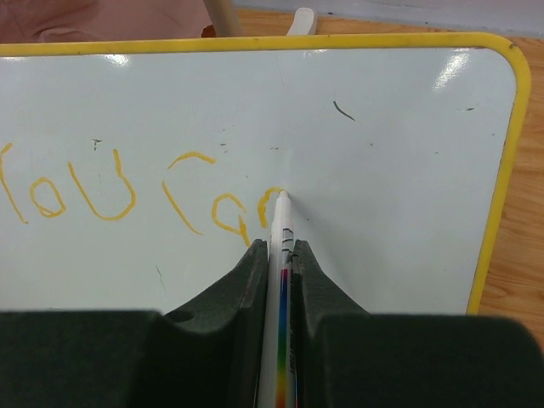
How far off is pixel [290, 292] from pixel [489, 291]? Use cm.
I'd say 28.4 centimetres.

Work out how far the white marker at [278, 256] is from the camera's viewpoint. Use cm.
Estimated at 13.8 centimetres.

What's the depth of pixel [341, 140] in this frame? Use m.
The camera is 0.173 metres from pixel [341, 140].

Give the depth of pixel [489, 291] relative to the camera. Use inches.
It's about 12.6 inches away.

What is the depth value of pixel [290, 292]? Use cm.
Looks like 11.8 centimetres.

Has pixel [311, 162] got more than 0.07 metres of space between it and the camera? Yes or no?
Yes

